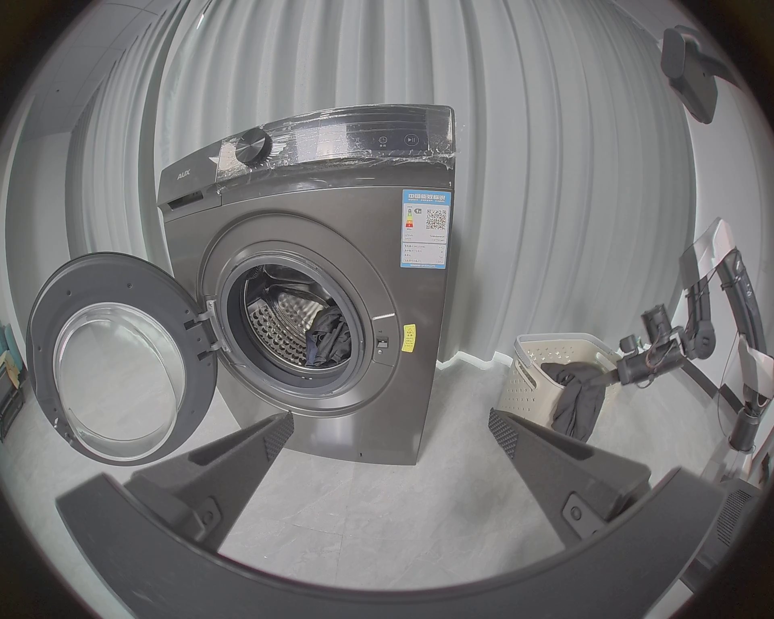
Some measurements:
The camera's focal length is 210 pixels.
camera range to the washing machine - 27.2 cm
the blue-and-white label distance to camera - 27.7 cm
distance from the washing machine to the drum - 55.3 cm
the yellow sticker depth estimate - 34.9 cm
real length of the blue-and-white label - 10.9 cm
